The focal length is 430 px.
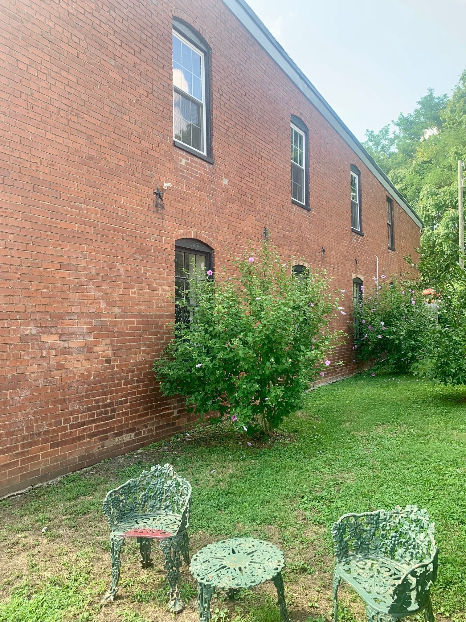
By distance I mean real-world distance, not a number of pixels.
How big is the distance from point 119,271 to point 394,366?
31.9 feet

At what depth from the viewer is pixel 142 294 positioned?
19.3ft

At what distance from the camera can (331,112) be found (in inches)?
485

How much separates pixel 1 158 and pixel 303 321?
162 inches

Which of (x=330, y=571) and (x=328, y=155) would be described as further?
(x=328, y=155)

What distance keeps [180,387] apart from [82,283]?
1918mm

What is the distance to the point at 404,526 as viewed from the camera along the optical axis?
2.45 meters

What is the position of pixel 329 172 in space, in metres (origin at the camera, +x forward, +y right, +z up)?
(12.14, 2.73, 3.93)

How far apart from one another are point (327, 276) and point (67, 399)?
8364 millimetres

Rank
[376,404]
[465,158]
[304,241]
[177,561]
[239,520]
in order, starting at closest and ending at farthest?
1. [177,561]
2. [239,520]
3. [376,404]
4. [304,241]
5. [465,158]

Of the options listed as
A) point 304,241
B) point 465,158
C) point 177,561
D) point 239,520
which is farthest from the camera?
point 465,158

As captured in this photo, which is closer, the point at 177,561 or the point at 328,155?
the point at 177,561

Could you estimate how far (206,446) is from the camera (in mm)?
5898

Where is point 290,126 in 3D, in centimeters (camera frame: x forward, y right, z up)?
(1019, 136, 437)

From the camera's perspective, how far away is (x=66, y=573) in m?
2.98

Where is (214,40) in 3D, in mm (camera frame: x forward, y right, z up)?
(7492, -331, 4727)

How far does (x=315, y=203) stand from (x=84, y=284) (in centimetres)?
772

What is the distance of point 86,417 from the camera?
5.05 metres

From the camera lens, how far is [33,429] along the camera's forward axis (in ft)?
14.6

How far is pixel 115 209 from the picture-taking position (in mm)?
5523

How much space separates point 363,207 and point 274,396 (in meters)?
11.4

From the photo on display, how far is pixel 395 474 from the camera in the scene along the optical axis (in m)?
4.54

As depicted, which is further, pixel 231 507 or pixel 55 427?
pixel 55 427
